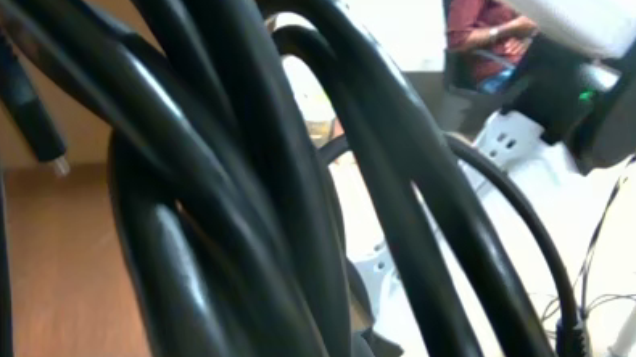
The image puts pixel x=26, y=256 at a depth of 65.5 centimeters.
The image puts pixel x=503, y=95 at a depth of 38.8 centimeters.
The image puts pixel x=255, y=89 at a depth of 7.1 centimeters.
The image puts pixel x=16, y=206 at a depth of 73.8 centimeters.
